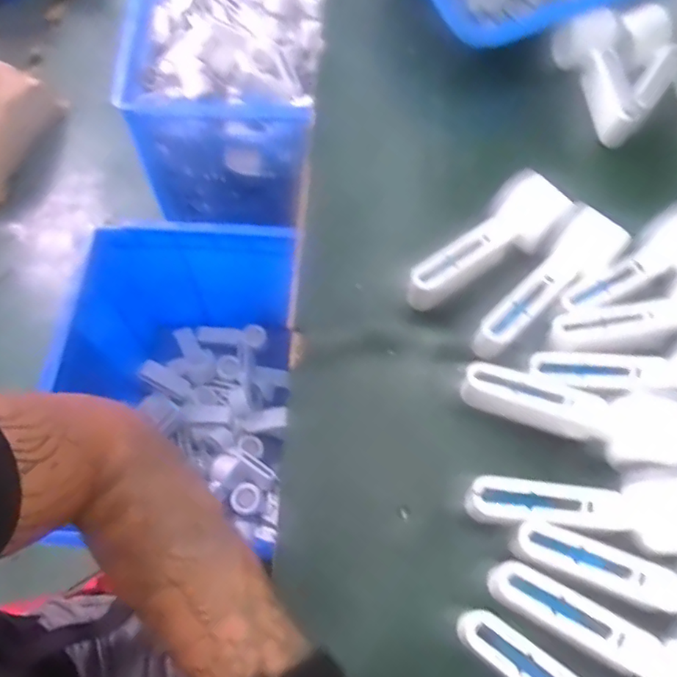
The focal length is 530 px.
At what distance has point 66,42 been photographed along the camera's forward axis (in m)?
1.444

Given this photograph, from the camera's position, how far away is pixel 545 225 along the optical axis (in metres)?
0.453

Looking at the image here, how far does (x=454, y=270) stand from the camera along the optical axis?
1.432ft

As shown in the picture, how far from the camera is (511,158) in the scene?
22.18 inches

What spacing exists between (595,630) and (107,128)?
1.481 m

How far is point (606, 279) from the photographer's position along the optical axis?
429mm

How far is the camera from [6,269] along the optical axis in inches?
46.58

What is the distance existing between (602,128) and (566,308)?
0.238 metres

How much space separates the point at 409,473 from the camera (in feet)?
1.321

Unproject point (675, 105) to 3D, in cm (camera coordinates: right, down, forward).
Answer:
(34.4, -23.7, 53.8)

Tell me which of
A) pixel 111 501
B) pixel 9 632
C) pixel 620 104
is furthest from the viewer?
pixel 620 104

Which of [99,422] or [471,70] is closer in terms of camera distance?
[99,422]

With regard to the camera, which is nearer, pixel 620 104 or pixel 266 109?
pixel 620 104

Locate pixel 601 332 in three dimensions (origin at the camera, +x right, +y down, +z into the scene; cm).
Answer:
(20.2, -0.5, 40.6)

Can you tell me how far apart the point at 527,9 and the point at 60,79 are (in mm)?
1261

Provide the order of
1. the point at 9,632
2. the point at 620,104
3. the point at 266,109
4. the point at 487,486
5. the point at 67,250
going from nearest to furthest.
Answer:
the point at 487,486 < the point at 9,632 < the point at 620,104 < the point at 266,109 < the point at 67,250

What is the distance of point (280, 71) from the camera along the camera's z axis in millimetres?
1079

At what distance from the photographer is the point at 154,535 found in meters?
0.311

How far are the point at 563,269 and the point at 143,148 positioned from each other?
906mm

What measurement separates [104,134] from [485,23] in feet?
3.724

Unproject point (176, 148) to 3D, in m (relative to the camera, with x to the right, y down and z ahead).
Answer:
(-0.319, -0.374, 1.041)

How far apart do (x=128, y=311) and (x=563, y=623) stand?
36.62 inches

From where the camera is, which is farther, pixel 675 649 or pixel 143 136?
pixel 143 136
